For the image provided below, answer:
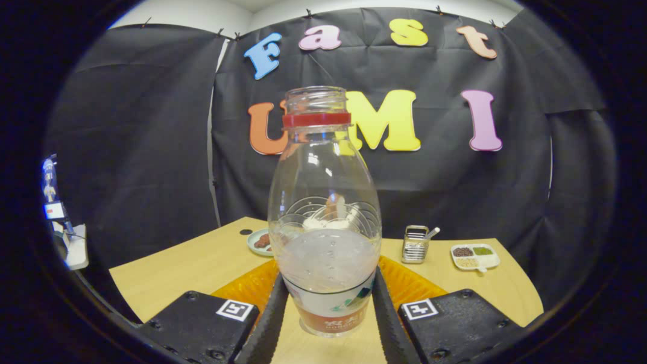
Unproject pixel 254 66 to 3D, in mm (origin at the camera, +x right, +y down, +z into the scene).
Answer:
(-461, -865, 1026)

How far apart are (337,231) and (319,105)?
0.067m

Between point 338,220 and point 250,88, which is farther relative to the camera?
point 250,88

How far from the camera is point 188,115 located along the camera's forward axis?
3.133 feet

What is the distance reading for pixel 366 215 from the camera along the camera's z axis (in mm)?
94

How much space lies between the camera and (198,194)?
3.370 feet

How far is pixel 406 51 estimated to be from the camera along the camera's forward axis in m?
0.664

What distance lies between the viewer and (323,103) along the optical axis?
8.4 centimetres

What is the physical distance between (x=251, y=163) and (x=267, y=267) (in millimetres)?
1001

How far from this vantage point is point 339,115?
0.284 ft

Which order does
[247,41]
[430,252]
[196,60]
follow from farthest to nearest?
1. [247,41]
2. [196,60]
3. [430,252]

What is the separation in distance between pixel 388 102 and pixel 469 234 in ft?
2.371

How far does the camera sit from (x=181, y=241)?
2.943 ft

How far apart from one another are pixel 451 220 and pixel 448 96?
592 millimetres

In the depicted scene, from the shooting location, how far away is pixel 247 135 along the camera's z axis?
104.3 centimetres

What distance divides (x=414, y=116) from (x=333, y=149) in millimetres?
758

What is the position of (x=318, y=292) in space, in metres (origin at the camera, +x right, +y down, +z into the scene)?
(-0.004, 0.071, 0.094)

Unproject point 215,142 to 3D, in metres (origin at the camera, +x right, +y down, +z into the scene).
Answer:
(-0.691, -0.288, 1.107)

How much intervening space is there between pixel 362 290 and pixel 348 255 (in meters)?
0.035

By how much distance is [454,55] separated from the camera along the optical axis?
0.570 metres

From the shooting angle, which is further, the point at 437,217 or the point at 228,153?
the point at 228,153

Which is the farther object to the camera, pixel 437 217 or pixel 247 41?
pixel 247 41

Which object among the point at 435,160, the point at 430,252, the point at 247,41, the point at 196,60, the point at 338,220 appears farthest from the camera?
the point at 247,41
